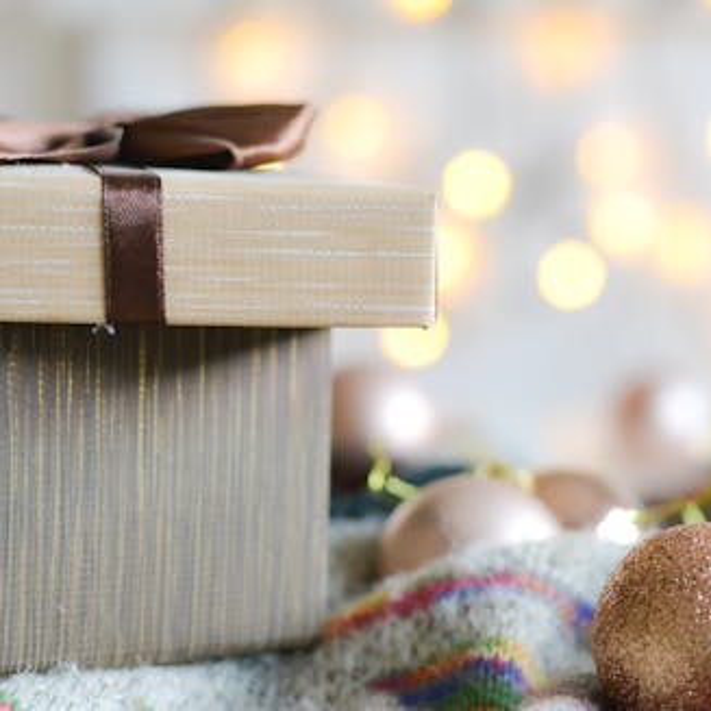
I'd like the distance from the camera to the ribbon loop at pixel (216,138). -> Approximately 21.5 inches
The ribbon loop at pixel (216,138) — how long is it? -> Approximately 1.9 inches
